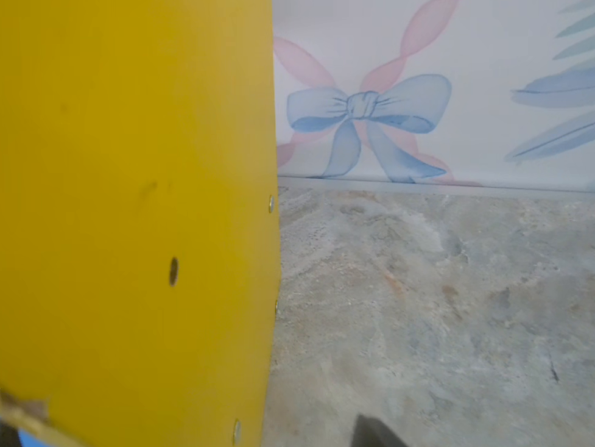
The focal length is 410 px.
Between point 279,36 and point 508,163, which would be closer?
point 279,36

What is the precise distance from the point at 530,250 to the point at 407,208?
0.100 meters

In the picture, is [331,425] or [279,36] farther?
[279,36]

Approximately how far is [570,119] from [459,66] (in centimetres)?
10.9

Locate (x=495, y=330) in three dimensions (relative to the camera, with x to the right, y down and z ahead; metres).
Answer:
(0.145, 0.077, 0.377)

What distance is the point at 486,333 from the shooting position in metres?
0.376

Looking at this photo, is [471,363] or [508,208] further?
[508,208]

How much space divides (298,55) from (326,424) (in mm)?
291

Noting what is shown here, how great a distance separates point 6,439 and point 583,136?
19.05 inches

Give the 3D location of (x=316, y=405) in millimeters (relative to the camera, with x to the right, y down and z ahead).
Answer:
(10, 130, 334)

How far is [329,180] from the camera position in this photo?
0.468 metres

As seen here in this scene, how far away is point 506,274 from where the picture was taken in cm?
40.7

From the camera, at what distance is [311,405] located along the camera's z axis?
1.095ft

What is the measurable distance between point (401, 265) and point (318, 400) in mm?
139

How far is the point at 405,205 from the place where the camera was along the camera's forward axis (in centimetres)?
44.8

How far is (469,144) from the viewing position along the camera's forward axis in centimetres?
45.1

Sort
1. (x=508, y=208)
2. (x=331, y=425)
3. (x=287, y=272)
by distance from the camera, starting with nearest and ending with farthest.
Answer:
(x=331, y=425) → (x=287, y=272) → (x=508, y=208)

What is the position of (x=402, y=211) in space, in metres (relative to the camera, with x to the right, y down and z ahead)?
(0.094, -0.012, 0.443)

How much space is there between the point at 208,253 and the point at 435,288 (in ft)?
0.988

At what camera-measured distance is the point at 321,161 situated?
0.478m

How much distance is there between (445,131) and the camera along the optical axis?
1.447 ft

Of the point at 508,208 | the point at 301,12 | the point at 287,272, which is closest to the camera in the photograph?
the point at 301,12

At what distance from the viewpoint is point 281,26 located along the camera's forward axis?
364mm
